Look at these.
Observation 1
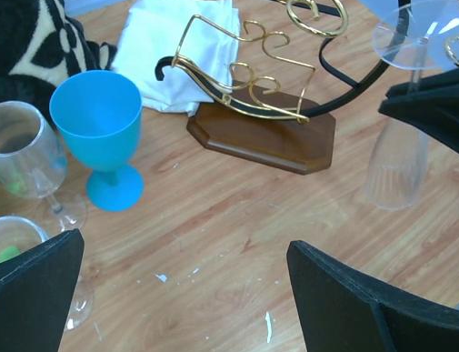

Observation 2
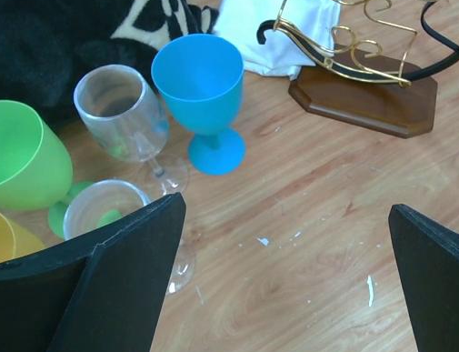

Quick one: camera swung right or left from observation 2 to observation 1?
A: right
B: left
A
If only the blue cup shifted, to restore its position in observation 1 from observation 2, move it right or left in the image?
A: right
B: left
B
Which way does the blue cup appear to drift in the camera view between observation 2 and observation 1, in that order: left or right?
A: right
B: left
B
